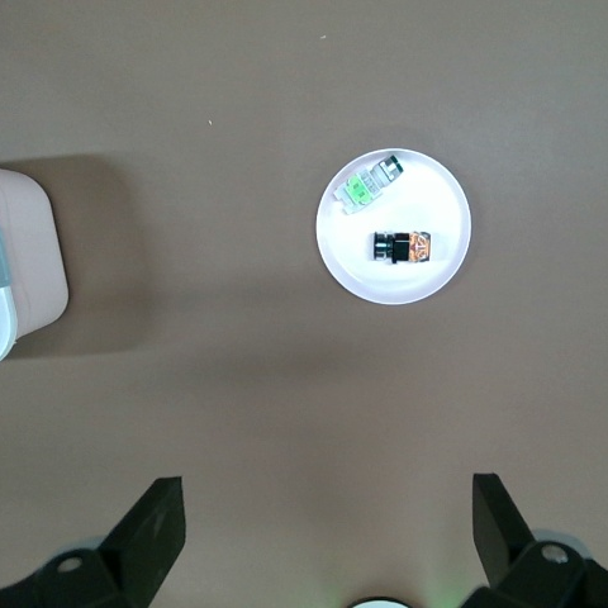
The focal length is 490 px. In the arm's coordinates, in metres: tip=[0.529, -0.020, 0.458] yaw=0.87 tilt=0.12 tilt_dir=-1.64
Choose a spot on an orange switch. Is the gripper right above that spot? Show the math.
Orange switch: pixel (404, 245)
Where the gripper would land: (382, 285)
Error right in the picture ≈ 0.028 m
Error up in the picture ≈ 0.052 m
Picture right, in the arm's axes = (cos(yaw), sin(yaw)) = (cos(0.87), sin(0.87)) = (0.645, 0.764)
Picture up, in the arm's axes = (-sin(yaw), cos(yaw)) = (-0.764, 0.645)
Move = error right × picture right + error up × picture up = 0.028 × (0.645, 0.764) + 0.052 × (-0.764, 0.645) = (-0.022, 0.055) m
Target = tip + move = (0.529, -0.020) + (-0.022, 0.055) = (0.507, 0.035) m
Length of the move = √((-0.022)² + 0.055²) = 0.059 m
Lined up (within 0.02 m)? 0.059 ≥ 0.02, so no
